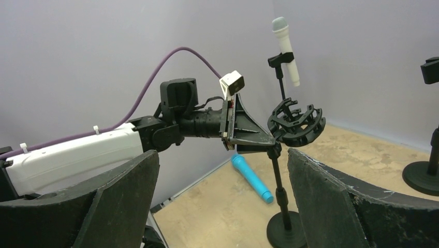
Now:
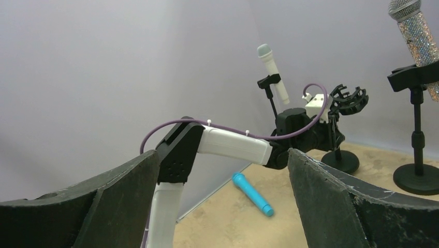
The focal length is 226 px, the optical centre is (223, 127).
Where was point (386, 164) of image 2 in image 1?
[396, 159]
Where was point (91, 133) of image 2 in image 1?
[83, 101]
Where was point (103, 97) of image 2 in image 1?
[98, 62]
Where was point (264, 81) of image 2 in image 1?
[275, 59]
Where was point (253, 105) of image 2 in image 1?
[260, 84]
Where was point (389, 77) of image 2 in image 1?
[422, 67]
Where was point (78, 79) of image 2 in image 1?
[69, 39]
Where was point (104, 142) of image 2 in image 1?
[97, 113]
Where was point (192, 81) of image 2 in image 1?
[197, 52]
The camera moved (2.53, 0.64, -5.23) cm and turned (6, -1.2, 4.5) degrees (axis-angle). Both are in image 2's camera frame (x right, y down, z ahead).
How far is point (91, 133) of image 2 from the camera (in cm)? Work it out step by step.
Same point in image 1: (83, 101)
Lens distortion: small
Corrected for the turn = (83, 101) rotated by (-6, 1.2, -4.5) degrees = (89, 136)
Parallax in y = 136 - 133 = 3 px, too small to triangulate
Estimated depth ~ 67.1 cm
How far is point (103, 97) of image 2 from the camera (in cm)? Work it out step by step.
Same point in image 1: (98, 62)
Lens distortion: small
Corrected for the turn = (98, 62) rotated by (-6, 1.2, -4.5) degrees = (103, 97)
Parallax in x = 103 - 103 = 0 px, too small to triangulate
Estimated depth ~ 67.5 cm
